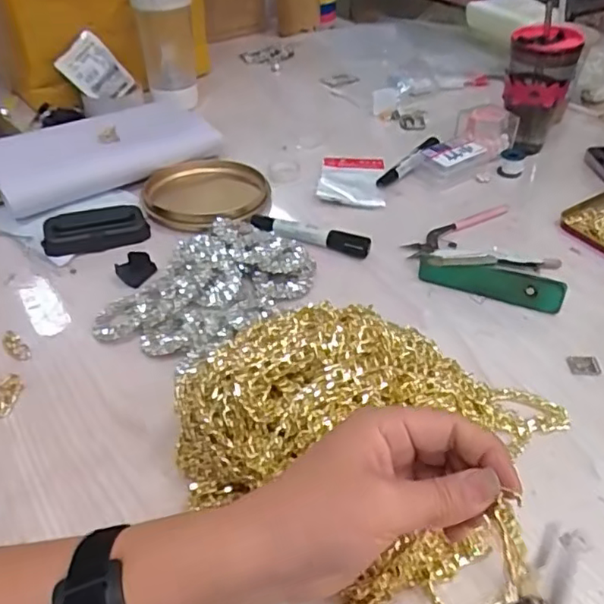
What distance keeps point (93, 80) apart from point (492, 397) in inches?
28.48

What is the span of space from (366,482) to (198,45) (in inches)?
33.55

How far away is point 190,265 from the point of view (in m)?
0.563

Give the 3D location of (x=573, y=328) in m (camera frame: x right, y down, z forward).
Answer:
(0.246, 0.024, 0.534)

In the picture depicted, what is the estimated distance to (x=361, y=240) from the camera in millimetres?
615

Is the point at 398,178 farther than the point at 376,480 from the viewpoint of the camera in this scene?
Yes

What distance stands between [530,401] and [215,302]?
28.8 cm

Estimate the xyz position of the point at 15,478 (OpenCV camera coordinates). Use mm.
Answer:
(-207, 128, 425)

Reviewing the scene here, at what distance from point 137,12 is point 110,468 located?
66.6 cm

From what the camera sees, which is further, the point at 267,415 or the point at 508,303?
the point at 508,303

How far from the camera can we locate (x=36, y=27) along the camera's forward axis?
907 mm

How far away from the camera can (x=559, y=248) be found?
2.054 ft

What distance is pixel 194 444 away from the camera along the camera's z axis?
1.333 feet

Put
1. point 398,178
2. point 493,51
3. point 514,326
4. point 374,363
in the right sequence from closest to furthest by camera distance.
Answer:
point 374,363 → point 514,326 → point 398,178 → point 493,51

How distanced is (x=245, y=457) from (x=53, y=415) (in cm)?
18.3

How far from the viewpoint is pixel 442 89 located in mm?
962

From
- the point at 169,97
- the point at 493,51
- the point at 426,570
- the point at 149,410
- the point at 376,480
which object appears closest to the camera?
the point at 376,480

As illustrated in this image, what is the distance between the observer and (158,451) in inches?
17.30

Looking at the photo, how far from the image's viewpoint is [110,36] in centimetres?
88.7

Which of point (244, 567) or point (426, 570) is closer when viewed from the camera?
point (244, 567)

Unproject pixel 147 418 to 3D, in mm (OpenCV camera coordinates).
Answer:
(-121, 91, 459)

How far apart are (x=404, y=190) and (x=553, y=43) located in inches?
9.97

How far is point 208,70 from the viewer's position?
1.049 meters
